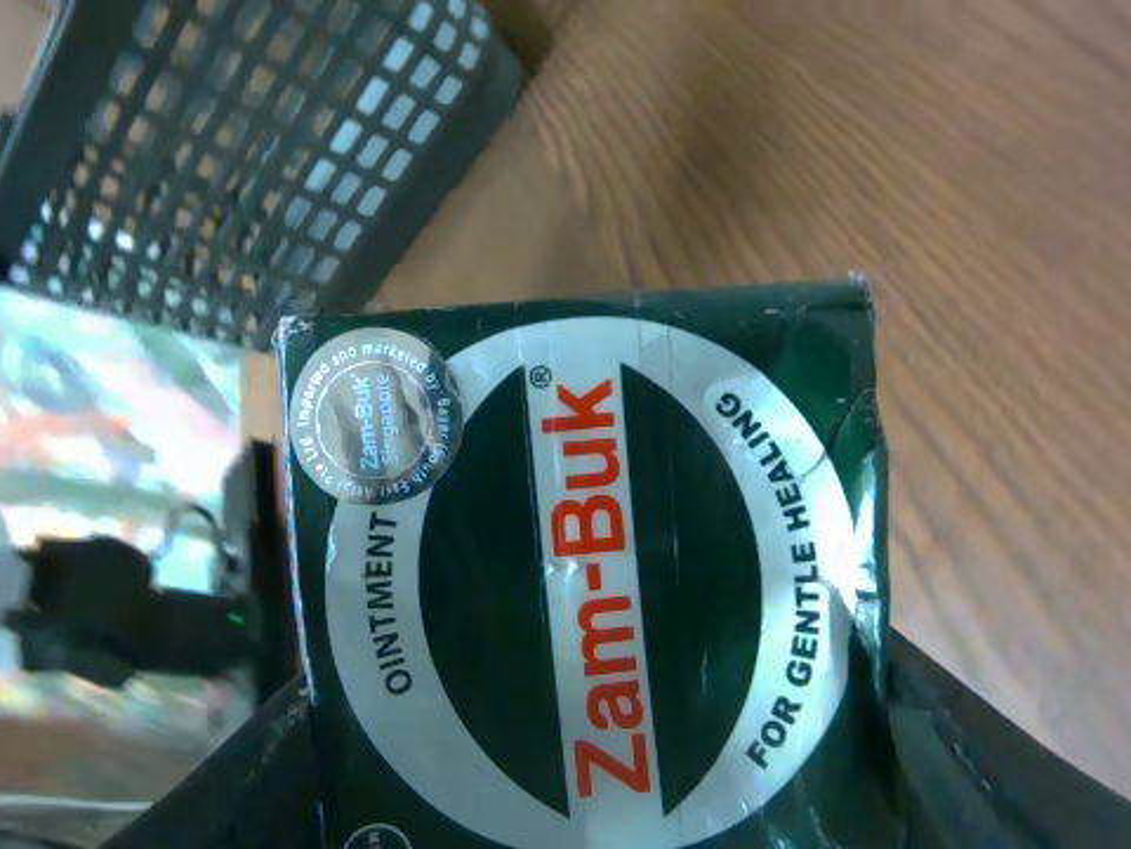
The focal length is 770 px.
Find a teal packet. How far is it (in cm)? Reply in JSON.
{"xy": [587, 470], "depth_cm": 7.8}
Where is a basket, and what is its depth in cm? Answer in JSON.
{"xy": [232, 154], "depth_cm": 53.0}
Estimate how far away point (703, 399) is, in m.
0.078
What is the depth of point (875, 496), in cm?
7.8
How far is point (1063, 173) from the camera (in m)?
0.276
